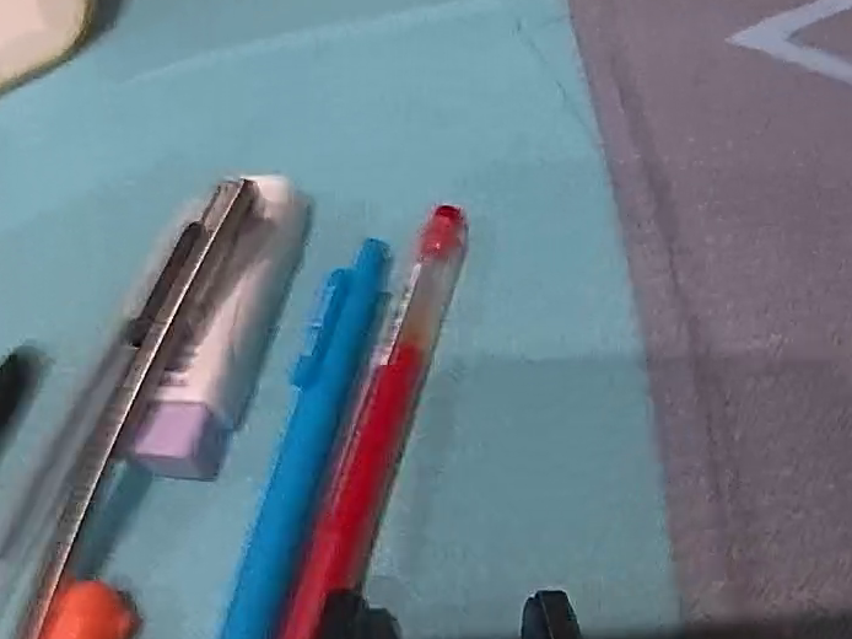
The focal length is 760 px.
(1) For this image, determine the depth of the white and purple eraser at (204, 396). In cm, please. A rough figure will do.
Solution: 15 centimeters
